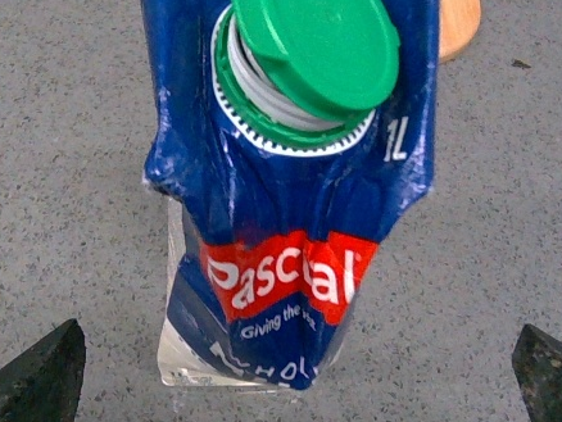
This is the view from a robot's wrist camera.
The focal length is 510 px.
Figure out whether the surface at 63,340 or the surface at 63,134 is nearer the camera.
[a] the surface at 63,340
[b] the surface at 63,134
a
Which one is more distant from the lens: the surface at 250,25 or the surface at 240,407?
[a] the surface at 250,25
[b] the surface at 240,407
b
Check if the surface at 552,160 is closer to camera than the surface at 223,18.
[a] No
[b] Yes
a
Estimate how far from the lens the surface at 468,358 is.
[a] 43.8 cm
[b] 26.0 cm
b
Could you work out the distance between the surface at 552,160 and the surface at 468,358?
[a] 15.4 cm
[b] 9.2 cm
a
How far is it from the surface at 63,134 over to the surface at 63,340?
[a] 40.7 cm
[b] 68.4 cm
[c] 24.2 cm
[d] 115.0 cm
c
